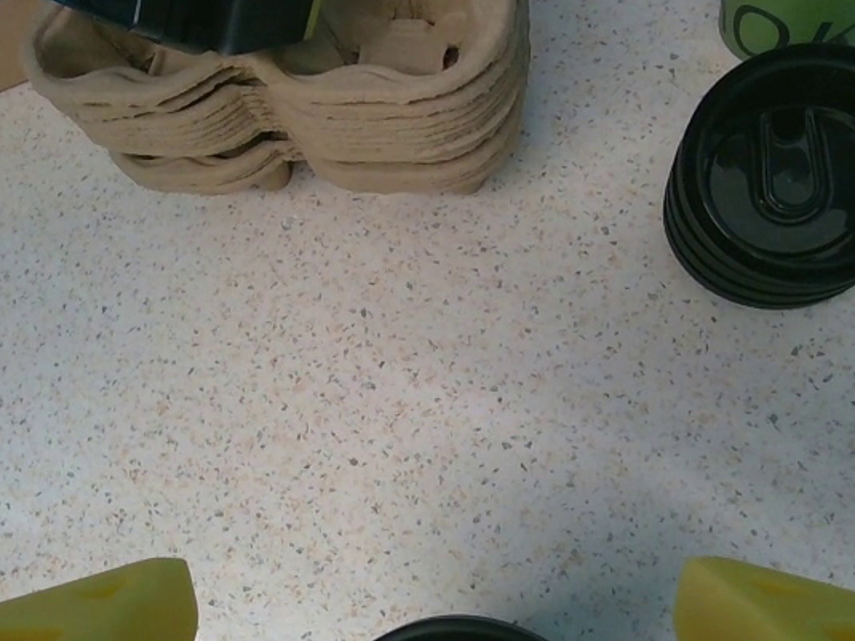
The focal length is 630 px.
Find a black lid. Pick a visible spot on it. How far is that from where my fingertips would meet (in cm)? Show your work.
Where the fingertips would meet: at (433, 588), depth ~ 9.3 cm
Black lid: at (799, 191), depth ~ 24.0 cm
Ahead = object depth - fingertip depth = 24.0 - 9.3 = 14.7 cm
Right of the fingertips ~ 14.4 cm
Down from the fingertips ~ -9.9 cm
Straight-line distance = sqrt(ahead**2 + right**2 + down**2) = sqrt(14.7**2 + 14.4**2 + (-9.9)**2) = 22.8 cm
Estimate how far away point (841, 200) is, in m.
0.238
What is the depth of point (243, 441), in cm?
30.6
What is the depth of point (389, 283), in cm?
31.6
